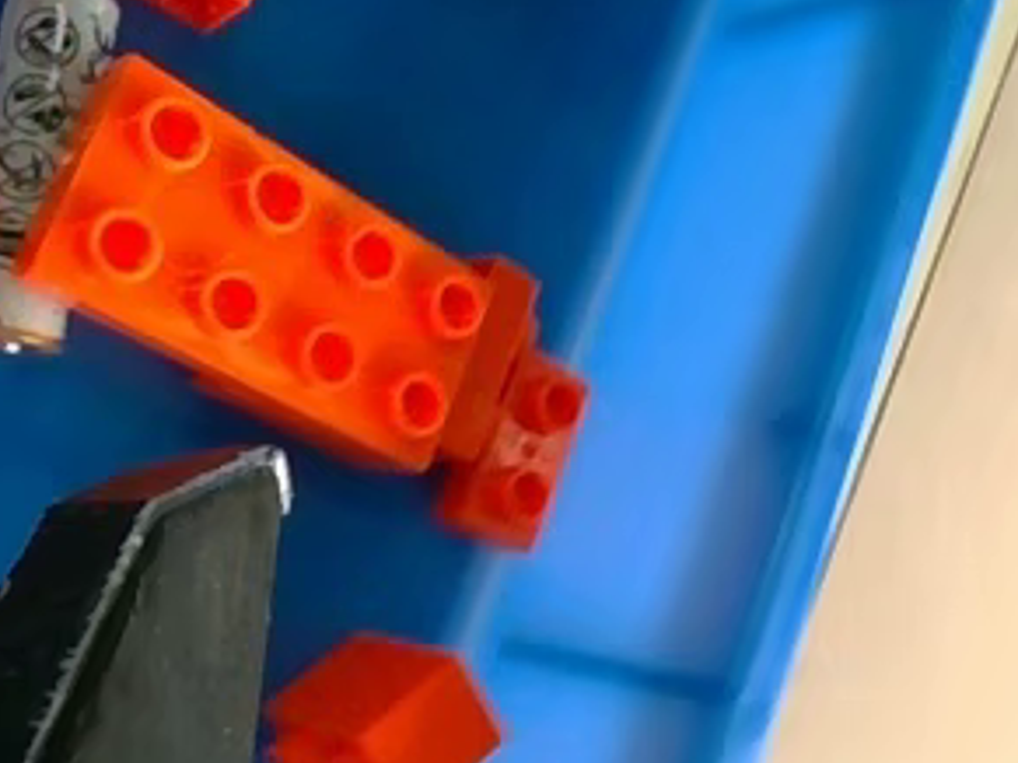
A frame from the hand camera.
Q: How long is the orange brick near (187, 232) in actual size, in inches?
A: Approximately 2.3 in
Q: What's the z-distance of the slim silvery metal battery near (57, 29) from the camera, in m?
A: Approximately 0.158 m
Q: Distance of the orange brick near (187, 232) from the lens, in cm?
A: Approximately 16.1 cm
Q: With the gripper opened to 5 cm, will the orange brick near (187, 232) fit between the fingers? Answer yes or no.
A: Yes
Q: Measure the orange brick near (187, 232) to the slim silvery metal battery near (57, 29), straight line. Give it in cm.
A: Approximately 2.7 cm
